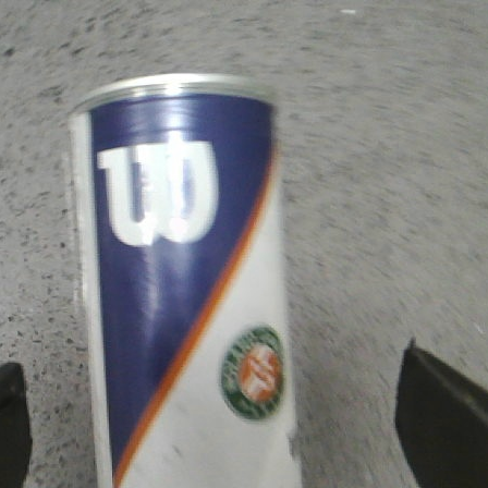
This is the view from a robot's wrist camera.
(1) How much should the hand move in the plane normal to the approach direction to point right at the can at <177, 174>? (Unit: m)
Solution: Shift 0.011 m to the left and 0.036 m up.
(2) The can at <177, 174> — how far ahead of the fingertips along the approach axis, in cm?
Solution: Roughly 5.6 cm ahead of the tips.
